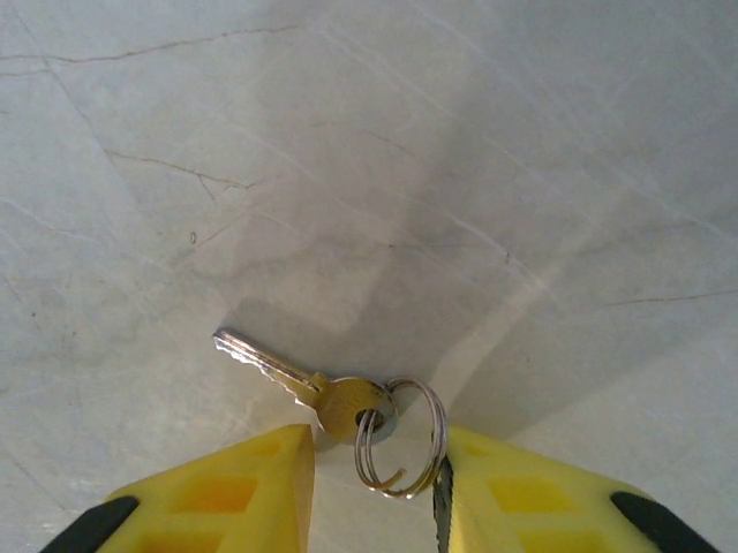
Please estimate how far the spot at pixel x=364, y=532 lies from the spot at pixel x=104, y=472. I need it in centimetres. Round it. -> 6 cm
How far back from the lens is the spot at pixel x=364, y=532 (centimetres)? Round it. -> 10 cm
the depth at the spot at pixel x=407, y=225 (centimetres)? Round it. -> 8 cm
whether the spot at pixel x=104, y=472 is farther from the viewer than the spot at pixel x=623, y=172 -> Yes
